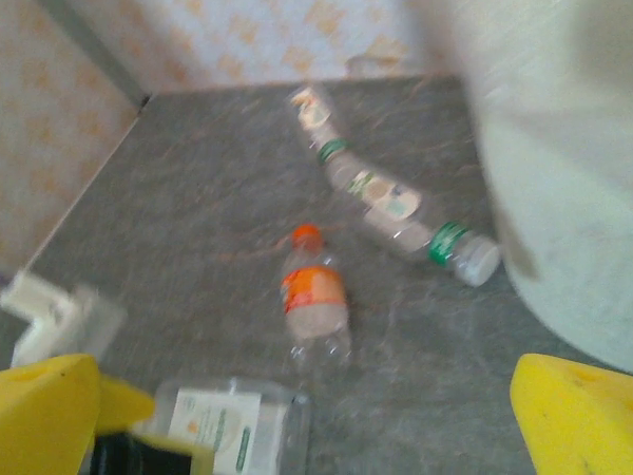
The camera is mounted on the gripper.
To keep clear of the bottle located at (402, 216), which way should the gripper head, left or right, from the camera's view?
left

Should the gripper head right in the camera's view if it wants to get sideways closer to the bottle located at (402, 216)?
yes

